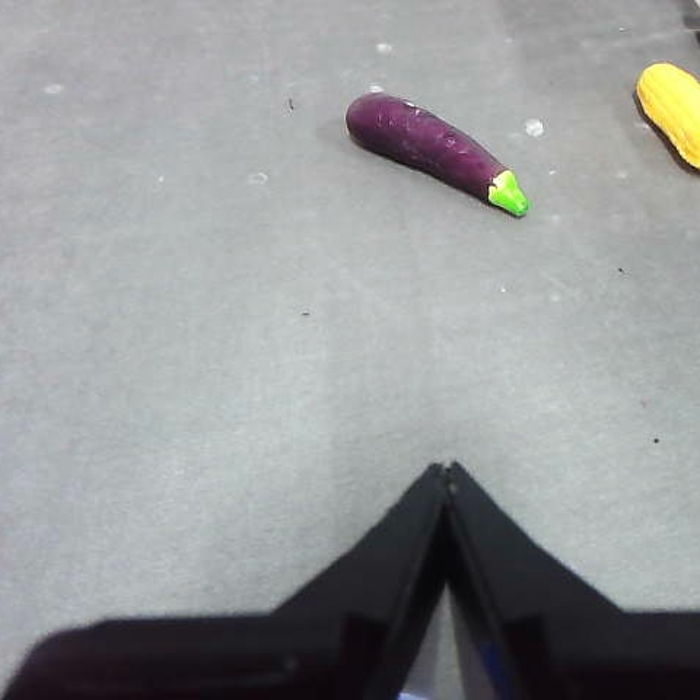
(1) Are the gripper fingertips closer than 50 centimeters to the purple eggplant?
(1) Yes
(2) No
Solution: 1
